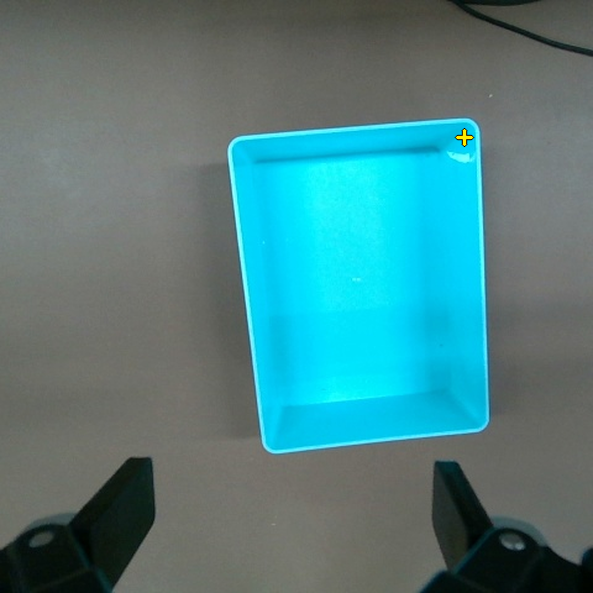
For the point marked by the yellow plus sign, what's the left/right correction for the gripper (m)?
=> Right by 0.144 m
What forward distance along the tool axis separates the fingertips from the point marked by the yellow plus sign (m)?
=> 0.319 m
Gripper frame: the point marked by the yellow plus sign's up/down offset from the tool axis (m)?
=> Up by 0.180 m
